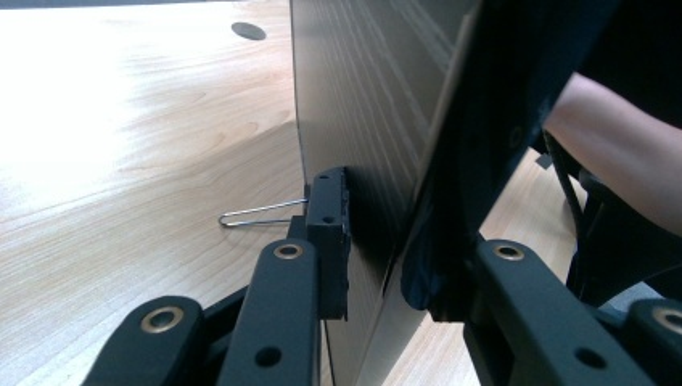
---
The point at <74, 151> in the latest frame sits 271 mm from the camera.
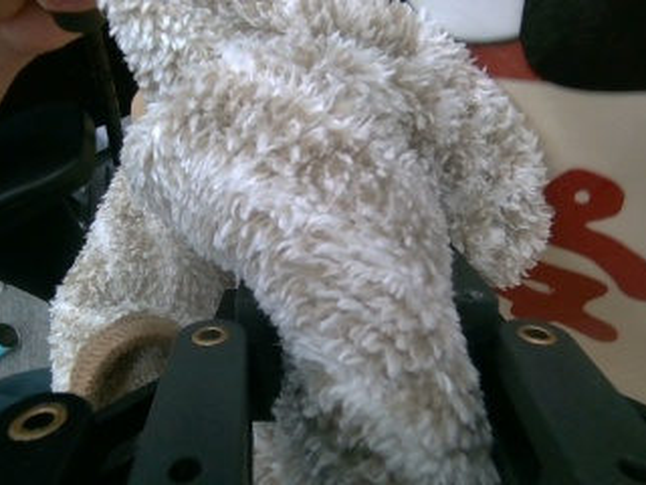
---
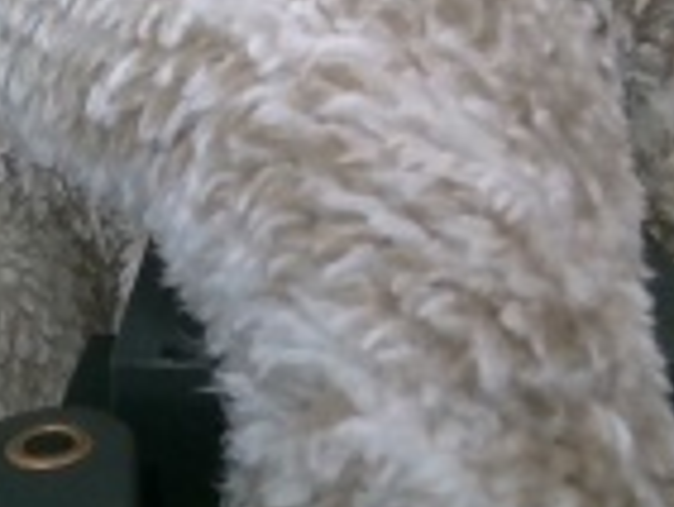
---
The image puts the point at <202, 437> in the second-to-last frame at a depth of 53 mm.
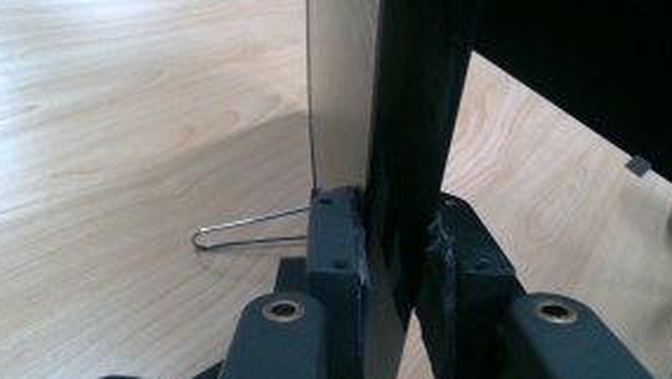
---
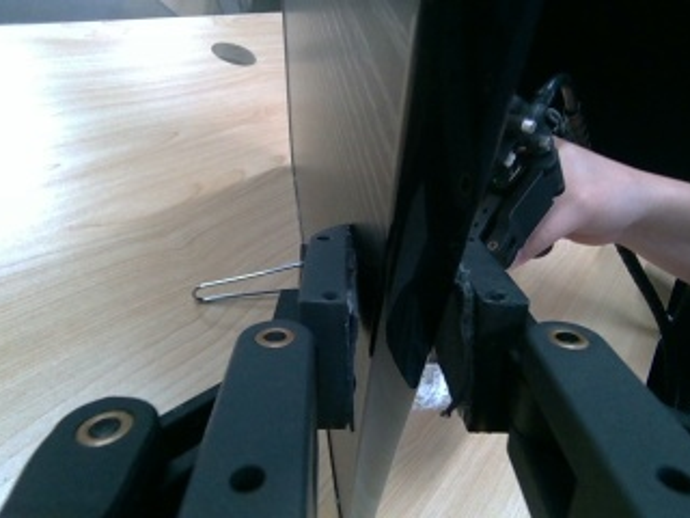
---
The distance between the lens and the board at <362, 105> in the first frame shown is 92 mm.
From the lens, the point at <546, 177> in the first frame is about 518 mm away.
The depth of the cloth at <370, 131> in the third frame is 73 mm.
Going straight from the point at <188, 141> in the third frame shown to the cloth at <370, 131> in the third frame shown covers 13 mm.
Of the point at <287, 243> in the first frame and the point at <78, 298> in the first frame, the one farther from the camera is the point at <78, 298> in the first frame.
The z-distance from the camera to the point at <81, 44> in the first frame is 354 mm.
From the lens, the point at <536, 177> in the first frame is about 508 mm away.
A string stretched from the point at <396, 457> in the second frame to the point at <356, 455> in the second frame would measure 7 mm.
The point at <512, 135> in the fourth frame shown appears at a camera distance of 516 mm.
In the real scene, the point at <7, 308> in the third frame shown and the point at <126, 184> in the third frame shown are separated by 37 mm, point to point.
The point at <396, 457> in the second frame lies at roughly 66 mm from the camera.
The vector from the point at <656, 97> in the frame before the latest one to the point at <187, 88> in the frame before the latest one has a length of 617 mm.
